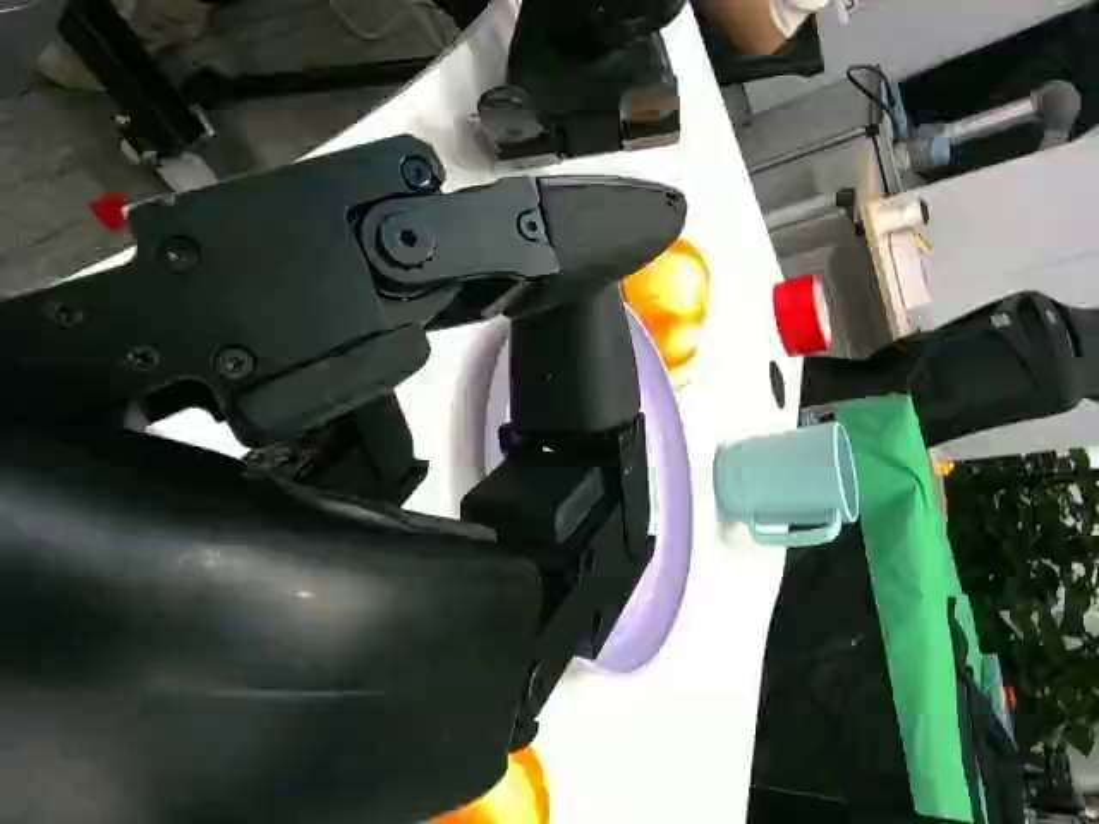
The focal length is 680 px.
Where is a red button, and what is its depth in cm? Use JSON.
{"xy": [799, 315], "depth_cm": 77.4}
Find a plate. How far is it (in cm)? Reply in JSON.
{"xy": [663, 517], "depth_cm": 40.8}
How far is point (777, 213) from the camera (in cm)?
183.9
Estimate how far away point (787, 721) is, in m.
0.83
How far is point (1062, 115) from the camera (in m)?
1.78
